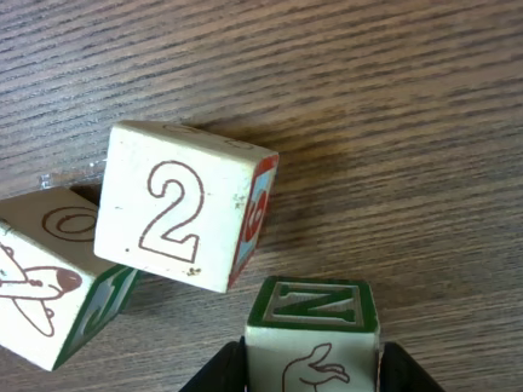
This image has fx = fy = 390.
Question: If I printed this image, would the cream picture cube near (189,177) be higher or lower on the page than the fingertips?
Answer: higher

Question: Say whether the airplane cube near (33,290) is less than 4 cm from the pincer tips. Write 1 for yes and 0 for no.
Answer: 0

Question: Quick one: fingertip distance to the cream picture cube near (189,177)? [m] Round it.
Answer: 0.05 m

